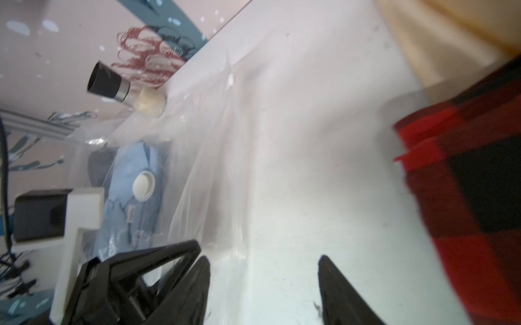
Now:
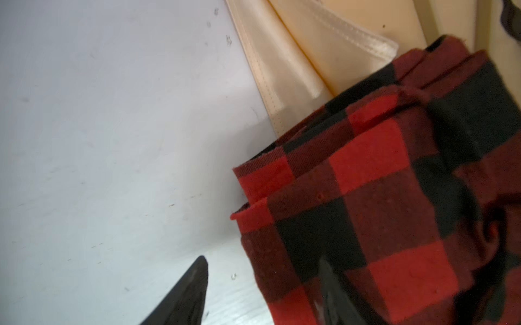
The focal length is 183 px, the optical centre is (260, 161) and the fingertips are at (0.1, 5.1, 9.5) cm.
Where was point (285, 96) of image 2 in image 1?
[444, 73]
